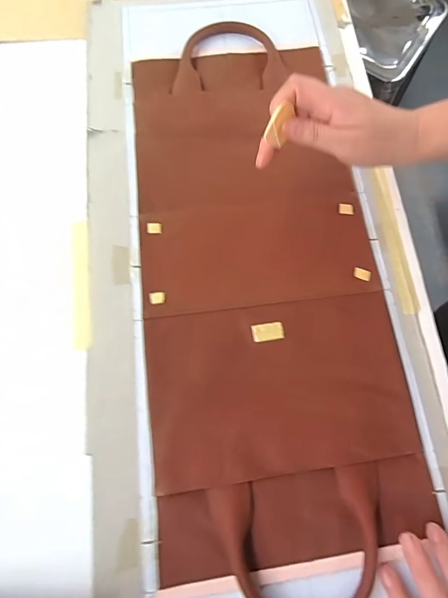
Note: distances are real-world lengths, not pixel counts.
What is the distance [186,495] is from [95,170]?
1.091 feet

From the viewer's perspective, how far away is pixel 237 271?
370 millimetres

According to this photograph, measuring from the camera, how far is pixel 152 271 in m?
0.37

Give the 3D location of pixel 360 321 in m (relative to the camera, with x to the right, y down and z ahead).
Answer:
(0.132, 0.021, 0.354)

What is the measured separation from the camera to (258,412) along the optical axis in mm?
331

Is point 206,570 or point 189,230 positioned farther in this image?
point 189,230

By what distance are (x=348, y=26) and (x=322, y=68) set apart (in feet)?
0.28

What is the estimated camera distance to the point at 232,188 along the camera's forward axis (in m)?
0.39

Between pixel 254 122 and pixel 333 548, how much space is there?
42.2cm

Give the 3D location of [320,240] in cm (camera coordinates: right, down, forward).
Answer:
(10.0, -6.2, 37.6)

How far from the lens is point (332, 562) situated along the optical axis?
0.31 m

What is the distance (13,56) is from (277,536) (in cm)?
58.7

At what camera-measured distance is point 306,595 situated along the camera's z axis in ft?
1.00

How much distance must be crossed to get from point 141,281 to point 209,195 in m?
0.11

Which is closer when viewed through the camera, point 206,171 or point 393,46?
point 206,171

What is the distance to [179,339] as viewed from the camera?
35.0 centimetres

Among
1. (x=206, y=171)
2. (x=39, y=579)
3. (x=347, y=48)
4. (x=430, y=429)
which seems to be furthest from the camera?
(x=347, y=48)

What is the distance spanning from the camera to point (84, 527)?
0.32 meters

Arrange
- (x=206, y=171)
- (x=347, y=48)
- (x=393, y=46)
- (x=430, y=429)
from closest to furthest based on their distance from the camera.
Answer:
1. (x=430, y=429)
2. (x=206, y=171)
3. (x=347, y=48)
4. (x=393, y=46)

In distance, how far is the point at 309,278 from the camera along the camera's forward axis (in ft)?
1.20

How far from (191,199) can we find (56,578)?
33.5 cm

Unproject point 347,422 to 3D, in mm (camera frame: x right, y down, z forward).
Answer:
(108, 105, 325)
